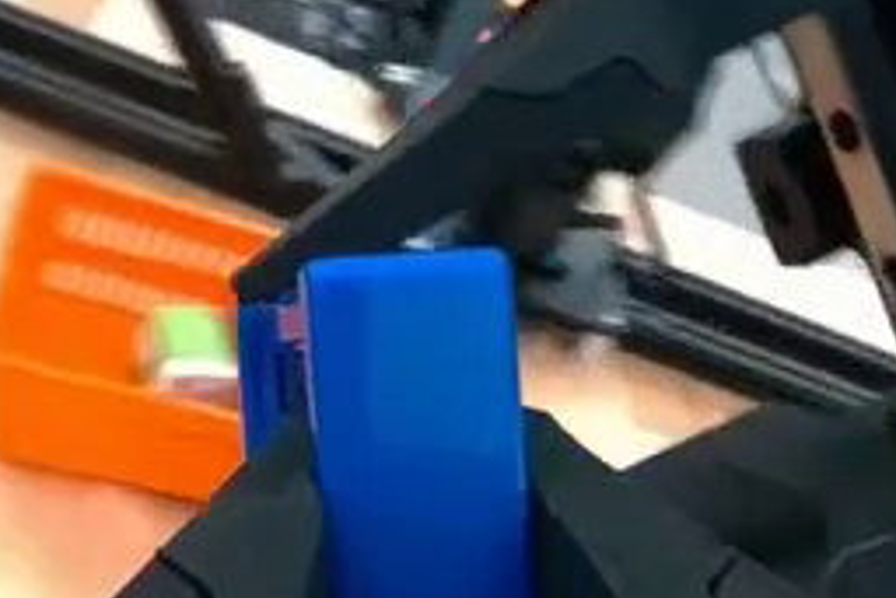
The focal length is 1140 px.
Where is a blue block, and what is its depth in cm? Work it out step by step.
Location: (421, 473)
Edges: (318, 491), (528, 474)
Size in pixels = √((528 - 318)² + (491 - 474)²) = 211 px
Real size ≈ 1.6 cm
Distance from the camera = focal length × real size / size in pixels = 1140 × 1.6 / 211 = 8.6 cm
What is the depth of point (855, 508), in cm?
14.3
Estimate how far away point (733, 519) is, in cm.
14.4
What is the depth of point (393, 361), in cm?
8.8
